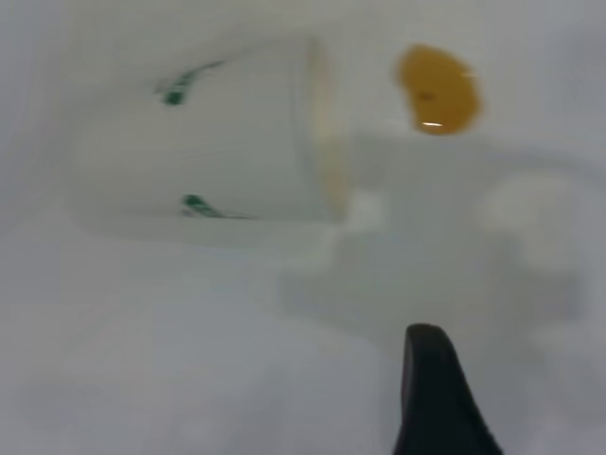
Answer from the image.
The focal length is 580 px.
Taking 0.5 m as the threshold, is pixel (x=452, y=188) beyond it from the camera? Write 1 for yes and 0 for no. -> 0
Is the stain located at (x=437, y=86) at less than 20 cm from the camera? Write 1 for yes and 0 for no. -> 0
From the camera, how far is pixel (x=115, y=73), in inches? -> approx. 13.3 in
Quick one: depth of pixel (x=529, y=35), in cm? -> approx. 31.8 cm
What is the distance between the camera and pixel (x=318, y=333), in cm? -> approx. 33.7 cm
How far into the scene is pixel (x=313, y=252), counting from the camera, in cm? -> approx. 33.5 cm
